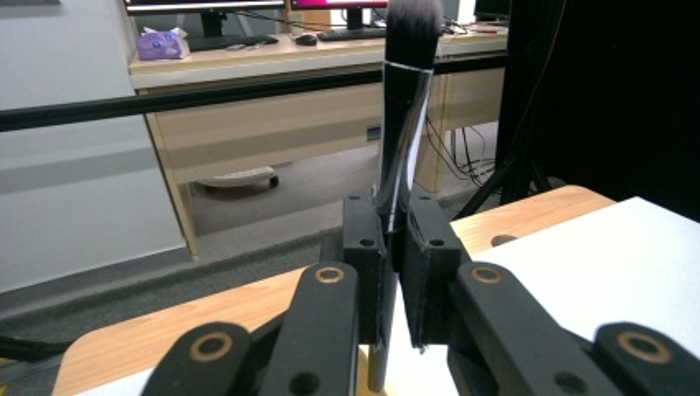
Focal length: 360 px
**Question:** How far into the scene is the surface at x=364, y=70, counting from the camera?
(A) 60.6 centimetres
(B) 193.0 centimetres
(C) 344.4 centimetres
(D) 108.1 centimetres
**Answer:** (D) 108.1 centimetres

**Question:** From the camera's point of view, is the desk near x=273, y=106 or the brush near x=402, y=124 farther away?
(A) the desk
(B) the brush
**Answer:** (A) the desk

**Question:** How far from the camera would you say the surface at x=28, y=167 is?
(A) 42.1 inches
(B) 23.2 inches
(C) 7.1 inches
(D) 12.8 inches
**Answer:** (A) 42.1 inches

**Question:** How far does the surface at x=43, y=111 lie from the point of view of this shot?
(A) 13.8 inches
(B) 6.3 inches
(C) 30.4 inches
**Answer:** (C) 30.4 inches

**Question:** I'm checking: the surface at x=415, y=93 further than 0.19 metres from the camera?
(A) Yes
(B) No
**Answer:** (B) No

